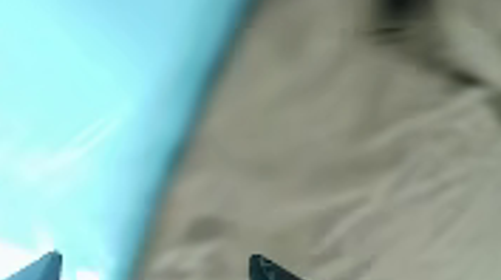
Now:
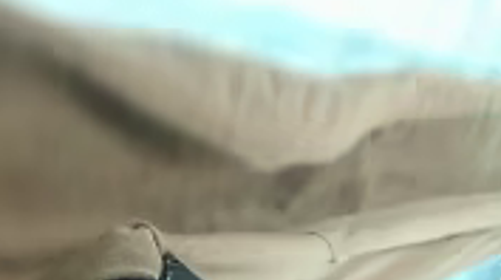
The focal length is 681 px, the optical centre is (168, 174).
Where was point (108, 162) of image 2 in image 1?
out of view
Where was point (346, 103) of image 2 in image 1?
out of view
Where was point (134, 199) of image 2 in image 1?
out of view
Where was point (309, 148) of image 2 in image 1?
out of view
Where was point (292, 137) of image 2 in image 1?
out of view
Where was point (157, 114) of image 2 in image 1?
out of view
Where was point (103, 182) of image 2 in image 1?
out of view
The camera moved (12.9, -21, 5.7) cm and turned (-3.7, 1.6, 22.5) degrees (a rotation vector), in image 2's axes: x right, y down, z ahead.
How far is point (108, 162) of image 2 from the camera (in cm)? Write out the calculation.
Match in image 1: out of view, so can't triangulate
Estimated depth ≈ 26.0 cm
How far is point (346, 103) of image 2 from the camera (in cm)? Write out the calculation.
Match in image 1: out of view, so can't triangulate
Estimated depth ≈ 37.8 cm
